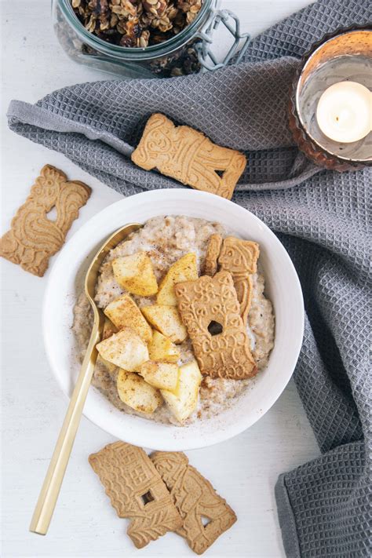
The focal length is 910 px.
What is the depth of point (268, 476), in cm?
67.4
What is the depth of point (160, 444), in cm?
59.8
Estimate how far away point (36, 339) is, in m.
0.68
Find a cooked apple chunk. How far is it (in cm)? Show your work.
Location: (184, 392)
Edges: (176, 419), (194, 360)
Span in the image = √((194 − 176)² + (419 − 360)²) = 62 px
Actual span ≈ 3.9 cm
Depth = focal length × actual span ÷ span in the image = 910 × 3.9 ÷ 62 = 57.2 cm
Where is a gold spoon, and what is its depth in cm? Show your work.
Location: (77, 395)
Edges: (39, 534), (122, 227)
Span in the image = √((122 − 39)² + (534 − 227)²) = 318 px
Actual span ≈ 19.3 cm
Depth = focal length × actual span ÷ span in the image = 910 × 19.3 ÷ 318 = 55.2 cm
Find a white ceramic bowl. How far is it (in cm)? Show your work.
Location: (274, 290)
Edges: (60, 257), (288, 377)
Span in the image = √((288 − 60)² + (377 − 257)²) = 258 px
Actual span ≈ 17.2 cm
Depth = focal length × actual span ÷ span in the image = 910 × 17.2 ÷ 258 = 60.7 cm
